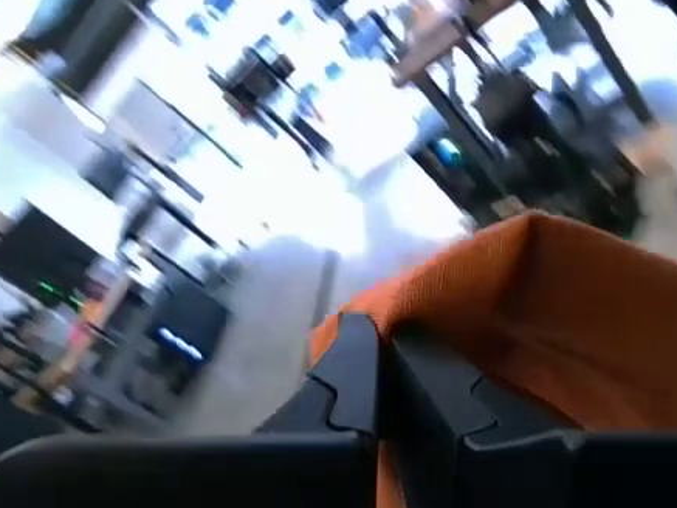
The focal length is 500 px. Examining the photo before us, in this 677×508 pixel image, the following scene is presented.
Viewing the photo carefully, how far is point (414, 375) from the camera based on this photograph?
76 millimetres

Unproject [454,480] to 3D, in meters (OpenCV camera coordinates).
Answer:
(0.014, 0.028, 0.061)

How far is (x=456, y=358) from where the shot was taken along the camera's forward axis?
3.15 inches

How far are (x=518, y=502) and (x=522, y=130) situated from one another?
0.602 metres

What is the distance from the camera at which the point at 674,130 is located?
2.078 ft

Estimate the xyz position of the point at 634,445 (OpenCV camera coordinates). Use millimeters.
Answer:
(21, 13, 35)

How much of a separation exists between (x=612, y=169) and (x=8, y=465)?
739 mm

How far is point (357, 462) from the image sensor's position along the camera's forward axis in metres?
0.035

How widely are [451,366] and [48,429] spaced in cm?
346.4

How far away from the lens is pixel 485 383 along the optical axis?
0.071 meters

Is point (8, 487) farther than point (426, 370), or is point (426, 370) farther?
point (426, 370)

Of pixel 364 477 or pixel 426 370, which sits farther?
pixel 426 370

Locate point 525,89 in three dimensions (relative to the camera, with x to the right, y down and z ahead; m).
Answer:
(0.219, -0.193, 0.586)

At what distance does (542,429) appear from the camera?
5.9 centimetres

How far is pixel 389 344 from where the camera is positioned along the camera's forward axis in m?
0.090

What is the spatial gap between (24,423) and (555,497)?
346.4 cm

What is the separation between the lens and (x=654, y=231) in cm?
59.7

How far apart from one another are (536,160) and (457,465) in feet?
1.916

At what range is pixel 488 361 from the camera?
0.366 ft

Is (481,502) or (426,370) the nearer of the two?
(481,502)

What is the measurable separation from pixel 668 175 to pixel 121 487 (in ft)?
2.399
